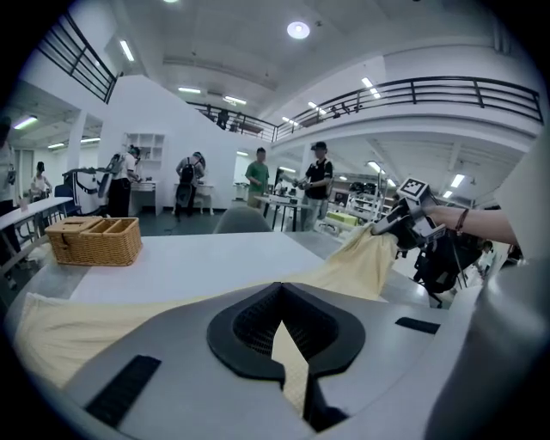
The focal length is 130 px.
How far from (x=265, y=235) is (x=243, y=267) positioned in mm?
252

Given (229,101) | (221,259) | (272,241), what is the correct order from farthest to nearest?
(229,101)
(272,241)
(221,259)

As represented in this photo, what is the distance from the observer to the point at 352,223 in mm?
3633

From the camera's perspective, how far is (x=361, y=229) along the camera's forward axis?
328 mm

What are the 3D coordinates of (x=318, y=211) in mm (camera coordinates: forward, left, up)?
(1996, -622, 112)

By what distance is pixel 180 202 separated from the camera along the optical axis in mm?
2525

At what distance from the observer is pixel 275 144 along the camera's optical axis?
491.4 cm

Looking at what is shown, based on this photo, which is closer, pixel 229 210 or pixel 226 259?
pixel 226 259

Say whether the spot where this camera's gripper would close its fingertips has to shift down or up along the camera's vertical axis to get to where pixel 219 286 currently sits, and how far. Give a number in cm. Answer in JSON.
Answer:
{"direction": "down", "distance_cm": 10.0}

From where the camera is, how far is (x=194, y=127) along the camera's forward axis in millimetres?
2586

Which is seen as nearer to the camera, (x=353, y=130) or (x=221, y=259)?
(x=221, y=259)

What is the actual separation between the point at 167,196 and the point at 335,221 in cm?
447.4

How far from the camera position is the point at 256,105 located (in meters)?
6.179

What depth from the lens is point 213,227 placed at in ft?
8.025

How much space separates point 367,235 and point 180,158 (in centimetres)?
388.5

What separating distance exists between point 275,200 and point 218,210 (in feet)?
8.199

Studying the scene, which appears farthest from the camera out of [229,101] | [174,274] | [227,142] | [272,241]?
[229,101]

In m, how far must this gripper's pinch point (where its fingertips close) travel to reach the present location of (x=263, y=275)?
0.247

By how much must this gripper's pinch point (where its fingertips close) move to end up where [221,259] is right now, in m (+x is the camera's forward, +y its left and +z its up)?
(0.245, 0.177, -0.068)

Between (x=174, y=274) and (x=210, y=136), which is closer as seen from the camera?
(x=174, y=274)

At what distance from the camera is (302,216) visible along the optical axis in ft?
7.021

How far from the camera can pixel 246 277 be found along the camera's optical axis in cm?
31.1

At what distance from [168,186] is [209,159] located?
4.174 feet

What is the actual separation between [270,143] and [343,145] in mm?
3339

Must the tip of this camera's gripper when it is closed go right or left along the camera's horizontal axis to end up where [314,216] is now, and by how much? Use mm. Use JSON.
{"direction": "right", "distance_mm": 531}

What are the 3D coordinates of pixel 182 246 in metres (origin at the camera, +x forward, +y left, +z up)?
(0.369, 0.319, -0.091)

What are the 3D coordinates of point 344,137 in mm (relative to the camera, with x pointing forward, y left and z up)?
(2453, -1461, 1839)
